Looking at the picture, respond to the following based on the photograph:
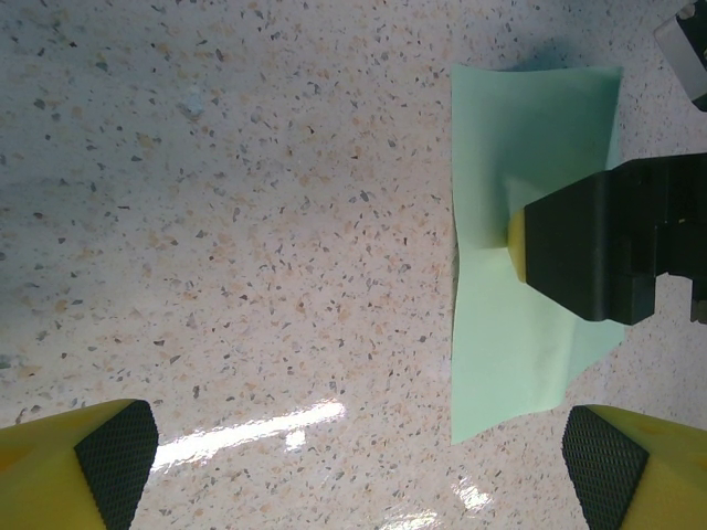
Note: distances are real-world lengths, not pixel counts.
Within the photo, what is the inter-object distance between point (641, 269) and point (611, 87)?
0.167 m

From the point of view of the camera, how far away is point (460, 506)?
0.767ft

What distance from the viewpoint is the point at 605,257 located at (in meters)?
0.169

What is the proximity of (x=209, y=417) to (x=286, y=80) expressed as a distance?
12.3 cm

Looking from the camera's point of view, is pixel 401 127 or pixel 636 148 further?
pixel 636 148

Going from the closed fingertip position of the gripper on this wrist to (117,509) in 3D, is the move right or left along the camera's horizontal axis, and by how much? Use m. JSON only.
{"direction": "left", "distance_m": 0.046}

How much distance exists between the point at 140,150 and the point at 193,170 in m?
0.016

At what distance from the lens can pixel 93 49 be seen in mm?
121

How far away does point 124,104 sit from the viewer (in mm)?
126

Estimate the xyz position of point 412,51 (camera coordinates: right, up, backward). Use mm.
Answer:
(25, 92, -184)

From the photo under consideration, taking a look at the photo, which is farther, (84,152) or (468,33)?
(468,33)

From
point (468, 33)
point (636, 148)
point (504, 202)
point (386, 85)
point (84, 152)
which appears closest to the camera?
point (84, 152)

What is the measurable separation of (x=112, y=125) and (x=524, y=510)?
0.995ft

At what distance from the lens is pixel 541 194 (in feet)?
0.806

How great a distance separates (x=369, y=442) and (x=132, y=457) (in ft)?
0.415

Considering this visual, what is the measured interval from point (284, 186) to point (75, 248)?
69mm

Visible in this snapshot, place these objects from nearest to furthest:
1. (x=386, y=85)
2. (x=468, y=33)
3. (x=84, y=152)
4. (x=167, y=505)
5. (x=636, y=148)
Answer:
(x=84, y=152), (x=167, y=505), (x=386, y=85), (x=468, y=33), (x=636, y=148)

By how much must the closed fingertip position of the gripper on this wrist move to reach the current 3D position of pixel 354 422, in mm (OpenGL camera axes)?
(-1, -34, -94)

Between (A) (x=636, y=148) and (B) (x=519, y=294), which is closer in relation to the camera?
(B) (x=519, y=294)

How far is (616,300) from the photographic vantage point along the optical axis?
17.0 centimetres

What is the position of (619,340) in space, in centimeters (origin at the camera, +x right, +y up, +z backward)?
(19.9, -5.7, -31.9)

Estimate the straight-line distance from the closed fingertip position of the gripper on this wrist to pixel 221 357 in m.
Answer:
0.075

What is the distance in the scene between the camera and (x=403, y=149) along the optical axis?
0.612 ft

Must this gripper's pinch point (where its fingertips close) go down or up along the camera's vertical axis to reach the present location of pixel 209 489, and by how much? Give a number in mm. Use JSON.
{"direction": "down", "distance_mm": 47}

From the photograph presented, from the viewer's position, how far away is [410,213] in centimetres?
19.2

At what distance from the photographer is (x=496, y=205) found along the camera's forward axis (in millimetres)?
225

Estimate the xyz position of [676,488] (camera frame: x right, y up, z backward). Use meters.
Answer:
(0.047, -0.032, -0.062)
